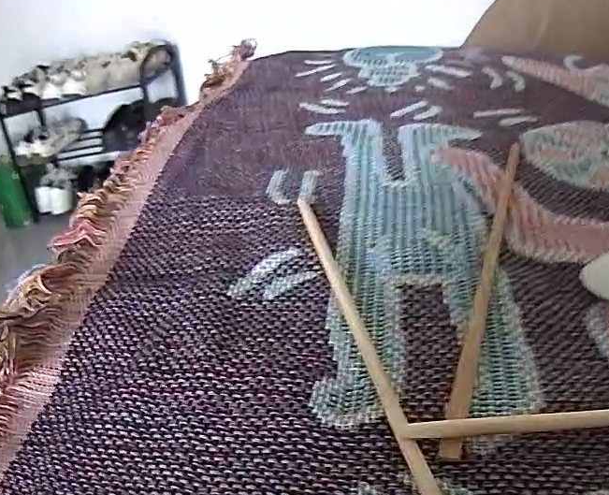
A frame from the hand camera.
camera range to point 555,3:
0.57 m
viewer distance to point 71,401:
0.19 m
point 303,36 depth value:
1.70 m
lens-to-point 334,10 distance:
1.64 m
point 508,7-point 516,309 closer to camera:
point 516,309
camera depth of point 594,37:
0.57 m
